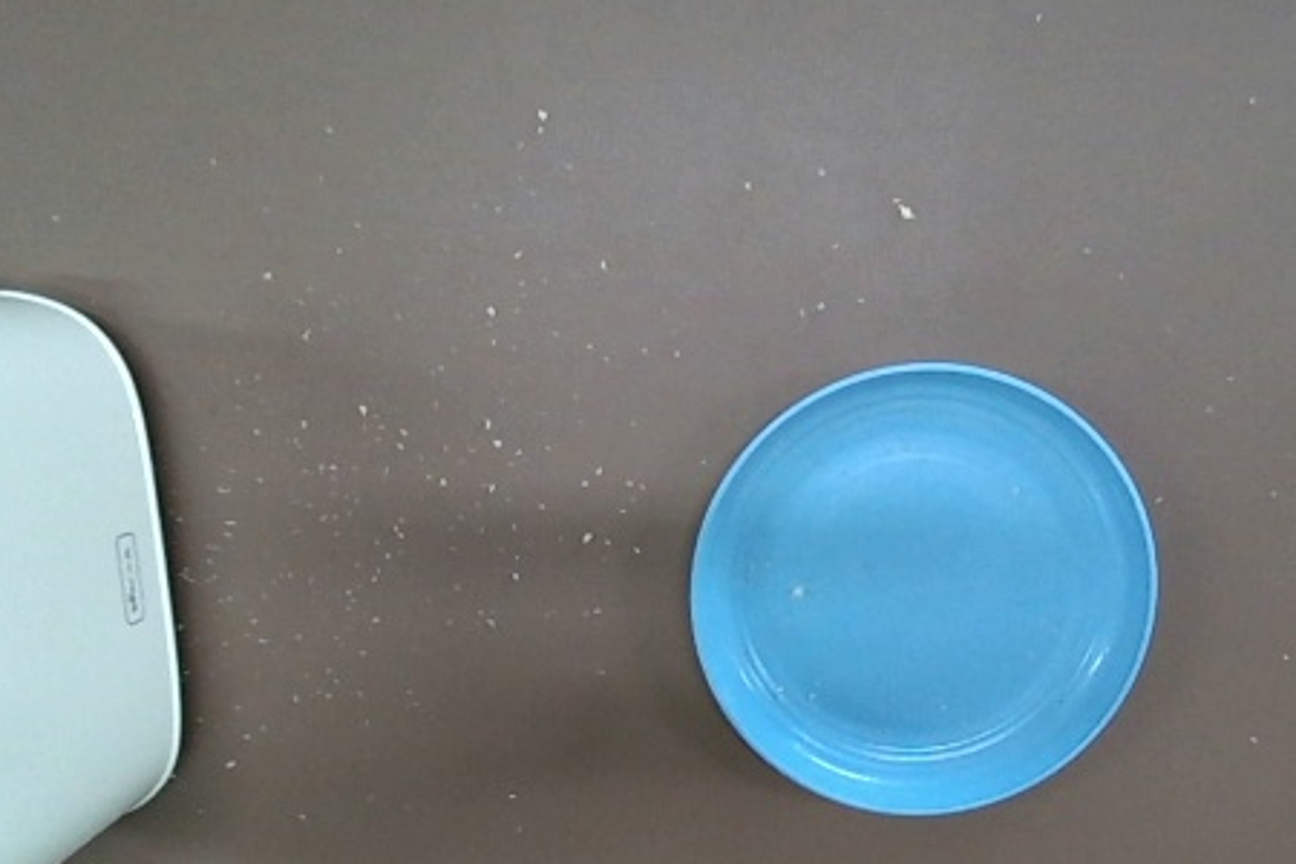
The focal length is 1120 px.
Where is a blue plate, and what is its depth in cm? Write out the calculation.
Position in the image: (923, 603)
Endpoints: (692, 588), (1156, 588)
Span in the image = 1156 - 692 = 464 px
Actual span: about 19.7 cm
Distance = focal length * actual span / span in the image = 1120 * 19.7 / 464 = 47.6 cm
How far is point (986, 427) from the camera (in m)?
0.473
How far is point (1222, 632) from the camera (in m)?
0.505
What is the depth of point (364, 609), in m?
0.499
